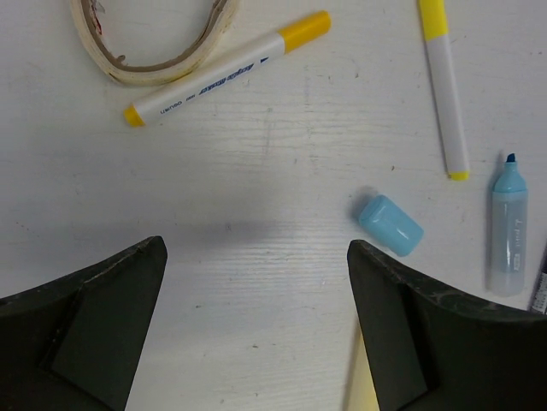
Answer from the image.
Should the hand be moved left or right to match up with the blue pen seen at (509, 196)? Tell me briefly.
With the gripper as reference, the blue pen seen at (509, 196) sits to the right.
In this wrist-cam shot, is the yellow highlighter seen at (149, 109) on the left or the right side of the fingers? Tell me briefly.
To reach the yellow highlighter seen at (149, 109), the hand has to go left.
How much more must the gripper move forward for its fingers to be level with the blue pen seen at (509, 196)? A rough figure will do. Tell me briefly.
The axial distance from the jaws to the blue pen seen at (509, 196) is 3 inches.
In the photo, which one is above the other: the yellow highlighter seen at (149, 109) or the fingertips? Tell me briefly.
The yellow highlighter seen at (149, 109) appears above the fingertips in the photo.
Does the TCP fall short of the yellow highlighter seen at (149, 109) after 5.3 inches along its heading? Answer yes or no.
No.
